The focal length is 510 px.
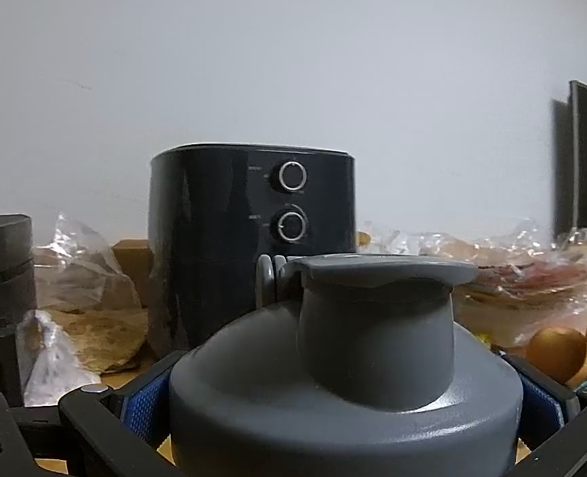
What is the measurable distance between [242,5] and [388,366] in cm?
107.2

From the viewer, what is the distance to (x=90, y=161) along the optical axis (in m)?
0.91

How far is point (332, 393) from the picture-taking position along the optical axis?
0.09 m

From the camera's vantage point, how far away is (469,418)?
8.8cm

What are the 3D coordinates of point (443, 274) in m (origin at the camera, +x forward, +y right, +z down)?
(0.089, 0.027, 0.007)

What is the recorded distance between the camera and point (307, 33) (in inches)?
42.59

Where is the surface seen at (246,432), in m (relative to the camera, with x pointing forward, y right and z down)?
(0.090, -0.009, 0.036)

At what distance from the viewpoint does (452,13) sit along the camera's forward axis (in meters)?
1.26

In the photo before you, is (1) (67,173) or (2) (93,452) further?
(1) (67,173)

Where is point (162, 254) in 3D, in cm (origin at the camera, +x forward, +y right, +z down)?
(60.4, -16.1, 1.9)

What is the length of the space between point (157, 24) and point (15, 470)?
1.02m

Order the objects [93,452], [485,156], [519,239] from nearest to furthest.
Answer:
[93,452] < [519,239] < [485,156]

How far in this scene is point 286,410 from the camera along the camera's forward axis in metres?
0.09

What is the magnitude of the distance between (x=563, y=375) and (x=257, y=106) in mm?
788

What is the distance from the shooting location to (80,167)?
0.90 m

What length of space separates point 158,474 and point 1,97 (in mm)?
973

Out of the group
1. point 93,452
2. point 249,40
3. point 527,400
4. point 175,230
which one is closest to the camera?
point 93,452

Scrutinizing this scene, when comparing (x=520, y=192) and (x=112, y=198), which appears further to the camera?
(x=520, y=192)

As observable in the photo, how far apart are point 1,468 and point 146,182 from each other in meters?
0.94

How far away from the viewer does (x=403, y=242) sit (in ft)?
2.77

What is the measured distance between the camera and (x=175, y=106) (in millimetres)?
972

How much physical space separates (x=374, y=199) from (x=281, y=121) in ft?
0.96

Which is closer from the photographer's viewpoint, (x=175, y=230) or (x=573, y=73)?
(x=175, y=230)
